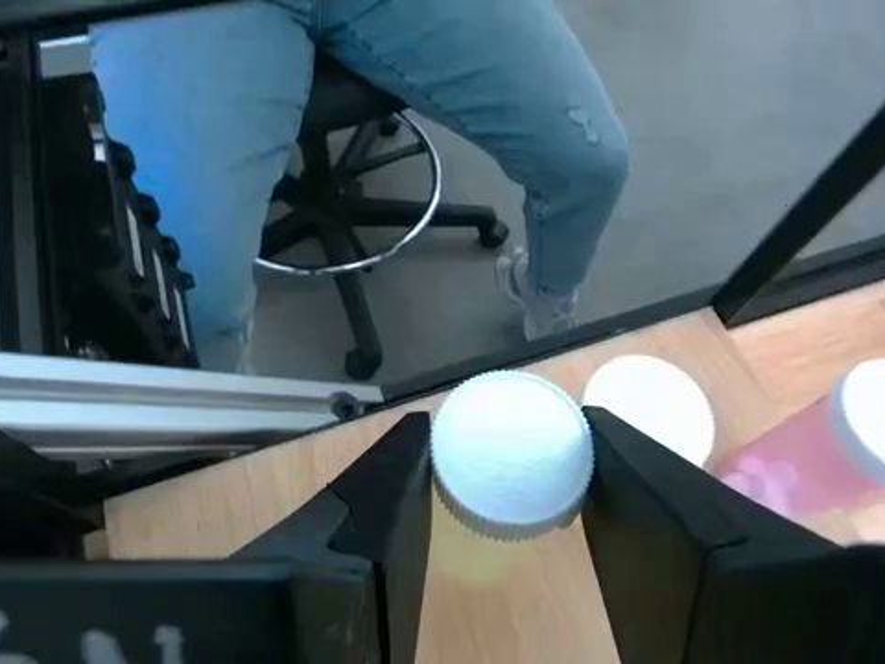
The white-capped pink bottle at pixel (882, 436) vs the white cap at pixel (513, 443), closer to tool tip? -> white cap
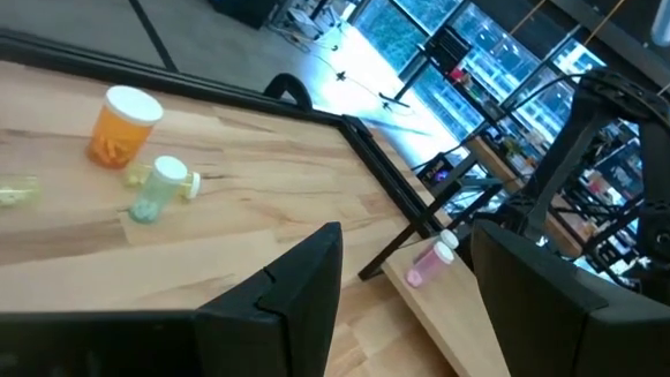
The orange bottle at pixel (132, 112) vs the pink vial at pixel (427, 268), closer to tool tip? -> orange bottle
